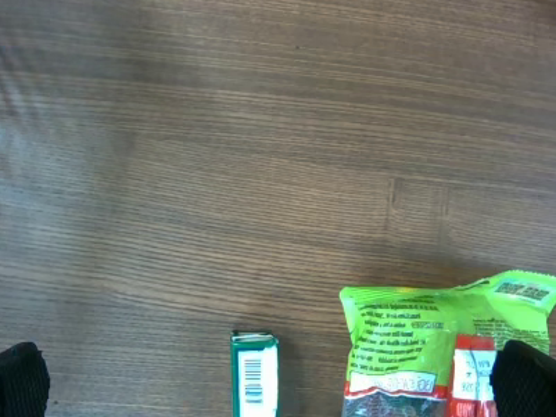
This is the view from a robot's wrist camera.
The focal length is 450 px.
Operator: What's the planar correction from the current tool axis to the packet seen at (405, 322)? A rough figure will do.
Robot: right 7 centimetres, down 9 centimetres
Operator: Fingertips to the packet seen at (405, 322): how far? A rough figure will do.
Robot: 16 centimetres
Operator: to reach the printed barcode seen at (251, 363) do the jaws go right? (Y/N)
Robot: N
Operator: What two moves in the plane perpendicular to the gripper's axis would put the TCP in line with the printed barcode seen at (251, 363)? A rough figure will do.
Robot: left 1 centimetre / down 10 centimetres
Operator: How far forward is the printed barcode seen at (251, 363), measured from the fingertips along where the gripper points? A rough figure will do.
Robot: 10 centimetres
